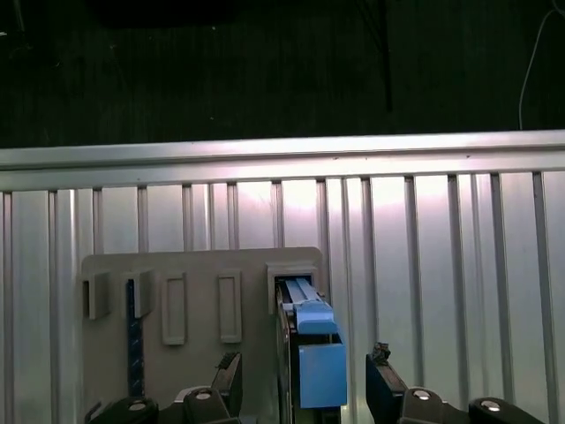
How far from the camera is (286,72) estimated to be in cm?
113.5

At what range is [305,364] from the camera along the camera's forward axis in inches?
5.83

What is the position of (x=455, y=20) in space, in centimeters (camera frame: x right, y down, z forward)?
(59.2, -66.6, 117.9)

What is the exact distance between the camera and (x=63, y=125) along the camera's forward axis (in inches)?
43.96

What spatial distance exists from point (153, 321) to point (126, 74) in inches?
42.20

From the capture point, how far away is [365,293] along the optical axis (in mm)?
309

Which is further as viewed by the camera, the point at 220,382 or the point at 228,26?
the point at 228,26

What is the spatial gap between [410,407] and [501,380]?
28.4 centimetres

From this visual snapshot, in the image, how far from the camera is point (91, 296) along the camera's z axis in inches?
10.65

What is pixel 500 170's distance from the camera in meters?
0.316

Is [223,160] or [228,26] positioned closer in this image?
[223,160]

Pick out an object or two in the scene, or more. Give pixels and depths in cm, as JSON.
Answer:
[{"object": "grey holder block", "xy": [177, 292], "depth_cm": 28.9}, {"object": "racked disk", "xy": [320, 372], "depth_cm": 14.9}]

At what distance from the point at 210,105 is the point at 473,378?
1039 millimetres

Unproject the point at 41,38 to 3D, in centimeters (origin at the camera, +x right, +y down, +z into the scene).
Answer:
(-78.2, -57.6, 112.1)

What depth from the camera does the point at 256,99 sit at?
1128mm

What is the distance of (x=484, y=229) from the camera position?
12.35 inches

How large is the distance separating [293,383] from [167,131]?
1092mm

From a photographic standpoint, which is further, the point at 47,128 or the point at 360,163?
the point at 47,128
